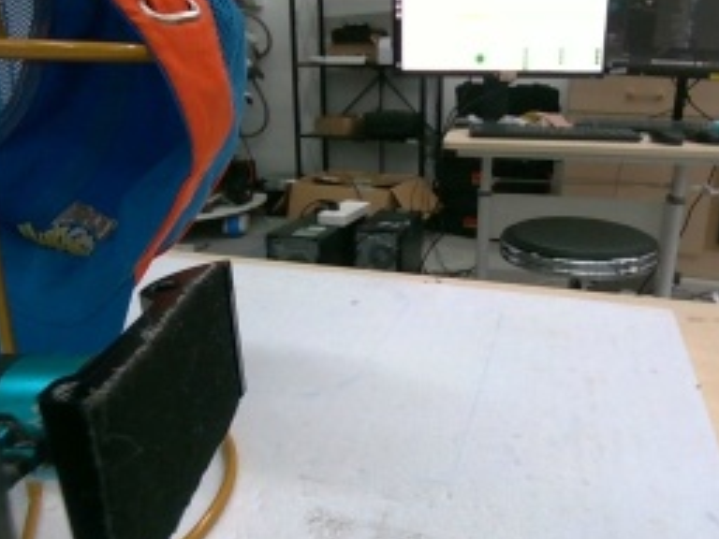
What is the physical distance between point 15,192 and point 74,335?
84 mm

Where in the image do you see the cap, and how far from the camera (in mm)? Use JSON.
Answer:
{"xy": [37, 178], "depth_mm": 306}

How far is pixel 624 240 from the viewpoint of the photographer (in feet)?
3.91

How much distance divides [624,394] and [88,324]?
27.8 cm

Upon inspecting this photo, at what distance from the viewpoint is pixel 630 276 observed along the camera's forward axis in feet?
3.65

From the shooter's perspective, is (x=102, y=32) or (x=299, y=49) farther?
(x=299, y=49)

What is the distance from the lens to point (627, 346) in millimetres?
393

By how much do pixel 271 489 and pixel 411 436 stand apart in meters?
0.07

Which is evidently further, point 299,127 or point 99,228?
point 299,127

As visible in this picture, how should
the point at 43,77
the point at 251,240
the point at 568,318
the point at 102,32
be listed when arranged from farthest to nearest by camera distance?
the point at 251,240, the point at 568,318, the point at 43,77, the point at 102,32

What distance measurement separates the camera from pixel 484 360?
1.242ft

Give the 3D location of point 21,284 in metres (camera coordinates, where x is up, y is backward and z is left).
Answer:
(-0.007, -0.292, 0.152)

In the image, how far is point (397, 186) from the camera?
283.7 cm

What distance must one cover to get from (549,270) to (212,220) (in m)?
2.38

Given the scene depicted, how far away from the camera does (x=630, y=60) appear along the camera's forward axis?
5.583 feet

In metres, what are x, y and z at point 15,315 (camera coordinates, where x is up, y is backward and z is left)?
(-0.020, -0.281, 0.149)

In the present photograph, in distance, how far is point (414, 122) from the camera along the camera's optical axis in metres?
3.29

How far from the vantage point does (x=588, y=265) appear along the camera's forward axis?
1.11 meters
